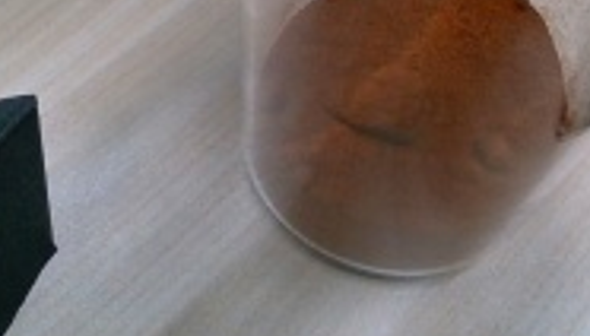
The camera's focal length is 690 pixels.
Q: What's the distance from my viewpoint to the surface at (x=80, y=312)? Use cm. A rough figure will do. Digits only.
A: 9
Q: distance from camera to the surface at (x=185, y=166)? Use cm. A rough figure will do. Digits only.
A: 10
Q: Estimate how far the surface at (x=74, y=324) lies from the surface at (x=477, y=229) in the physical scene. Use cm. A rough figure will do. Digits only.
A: 5
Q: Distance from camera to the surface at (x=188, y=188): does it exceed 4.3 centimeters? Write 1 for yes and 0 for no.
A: 1
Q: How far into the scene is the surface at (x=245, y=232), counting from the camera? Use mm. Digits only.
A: 93
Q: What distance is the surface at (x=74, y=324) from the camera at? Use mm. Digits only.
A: 85
